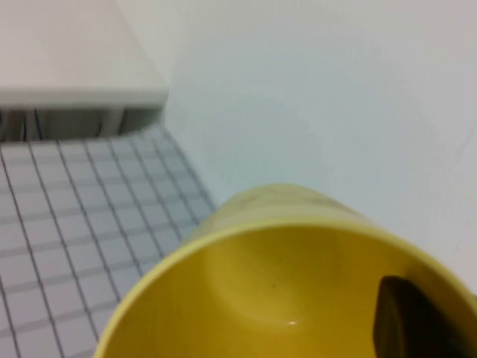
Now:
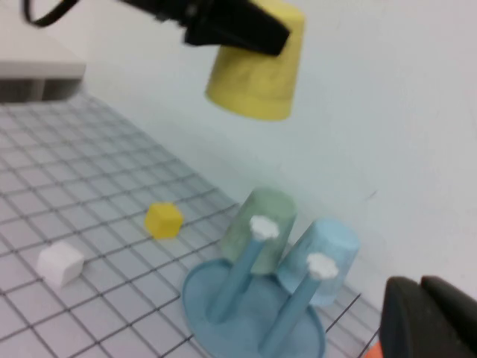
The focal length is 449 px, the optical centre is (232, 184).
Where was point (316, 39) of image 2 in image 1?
[387, 222]
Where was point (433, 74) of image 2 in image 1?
out of view
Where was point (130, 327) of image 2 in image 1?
out of view
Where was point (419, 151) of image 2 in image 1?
out of view
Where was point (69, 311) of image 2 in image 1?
out of view
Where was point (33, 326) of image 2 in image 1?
out of view
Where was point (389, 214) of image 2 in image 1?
out of view
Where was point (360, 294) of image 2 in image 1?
out of view
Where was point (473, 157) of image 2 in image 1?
out of view
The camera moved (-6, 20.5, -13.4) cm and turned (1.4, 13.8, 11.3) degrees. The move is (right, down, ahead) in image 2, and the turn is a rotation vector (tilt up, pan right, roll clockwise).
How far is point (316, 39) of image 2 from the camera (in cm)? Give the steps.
Same point in image 1: (387, 222)
Lens distortion: small
With the camera's turn undone = (387, 222) rotated by (-1.4, -13.8, -11.3) degrees = (279, 212)
Parallax in y = 212 - 39 = 173 px
Pixels from centre = 212 - 184 = 28 px
Depth = (focal length * move down - pixels from centre * move ahead) / parallax = (449 * 20.5 - 28 * (-13.4)) / 173 = (9204.5 - (-375.2)) / 173 = 9579.7 / 173 = 55.4 cm
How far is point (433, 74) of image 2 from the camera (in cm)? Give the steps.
Same point in image 1: out of view, so can't triangulate
Depth ≈ 49.4 cm
